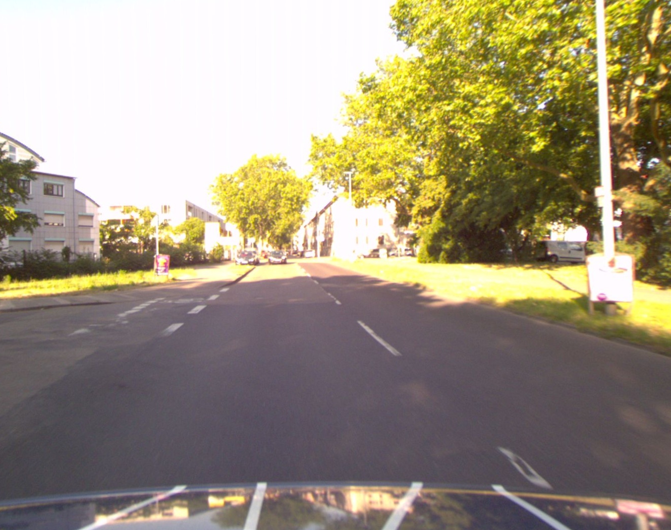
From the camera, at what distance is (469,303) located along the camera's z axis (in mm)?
13811

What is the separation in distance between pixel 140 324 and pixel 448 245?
29.7m

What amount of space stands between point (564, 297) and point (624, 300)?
4.13 meters

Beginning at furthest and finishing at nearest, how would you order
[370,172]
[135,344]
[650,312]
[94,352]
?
[370,172] → [650,312] → [135,344] → [94,352]

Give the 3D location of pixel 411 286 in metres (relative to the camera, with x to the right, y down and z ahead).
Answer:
(2.91, 0.88, 19.76)

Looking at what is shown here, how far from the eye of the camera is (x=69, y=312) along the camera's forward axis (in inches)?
467

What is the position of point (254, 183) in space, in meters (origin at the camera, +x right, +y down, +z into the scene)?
(-13.00, -12.48, 69.32)

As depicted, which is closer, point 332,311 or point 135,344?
point 135,344

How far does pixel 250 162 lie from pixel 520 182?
153ft

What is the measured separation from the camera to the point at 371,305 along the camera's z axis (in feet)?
43.0

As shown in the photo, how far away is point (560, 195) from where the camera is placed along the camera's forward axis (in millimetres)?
24486

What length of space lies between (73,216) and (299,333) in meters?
51.3

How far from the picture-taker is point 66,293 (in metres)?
15.3

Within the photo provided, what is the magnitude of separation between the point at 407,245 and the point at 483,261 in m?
36.2

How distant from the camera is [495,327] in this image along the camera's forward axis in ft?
33.2

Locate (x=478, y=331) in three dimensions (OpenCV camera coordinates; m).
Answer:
(2.60, 1.25, 9.38)

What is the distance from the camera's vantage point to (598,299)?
958 cm

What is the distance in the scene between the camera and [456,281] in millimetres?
20113

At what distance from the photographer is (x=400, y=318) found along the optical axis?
35.9 feet

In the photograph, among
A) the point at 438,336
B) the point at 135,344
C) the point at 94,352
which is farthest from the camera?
the point at 438,336

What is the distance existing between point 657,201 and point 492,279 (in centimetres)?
629

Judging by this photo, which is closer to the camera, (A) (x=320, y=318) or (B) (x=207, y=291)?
(A) (x=320, y=318)

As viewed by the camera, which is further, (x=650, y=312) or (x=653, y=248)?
(x=653, y=248)
